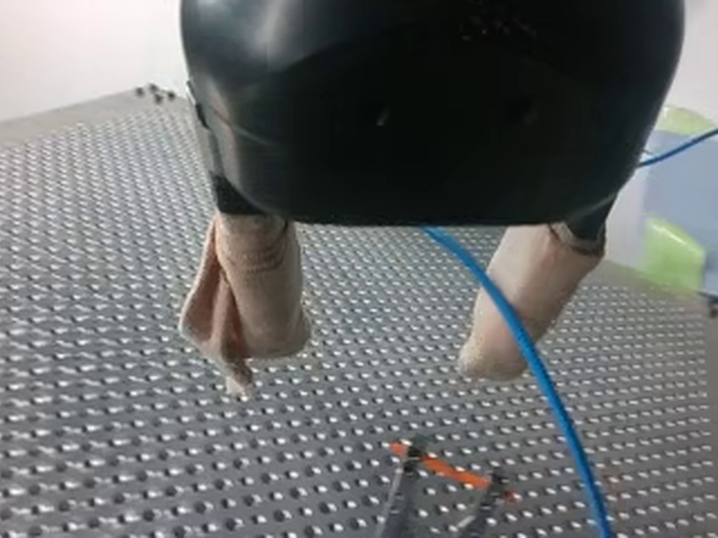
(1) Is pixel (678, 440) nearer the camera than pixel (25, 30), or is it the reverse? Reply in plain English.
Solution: Pixel (678, 440) is closest.
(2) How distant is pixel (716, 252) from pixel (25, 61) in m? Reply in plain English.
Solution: I get 1.504 m.
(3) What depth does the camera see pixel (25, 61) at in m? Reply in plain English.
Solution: Estimated at 1.603 m.
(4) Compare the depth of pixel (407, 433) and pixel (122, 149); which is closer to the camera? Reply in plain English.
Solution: Looks like pixel (407, 433).
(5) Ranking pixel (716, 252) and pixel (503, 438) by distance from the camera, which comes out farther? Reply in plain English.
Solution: Pixel (716, 252).
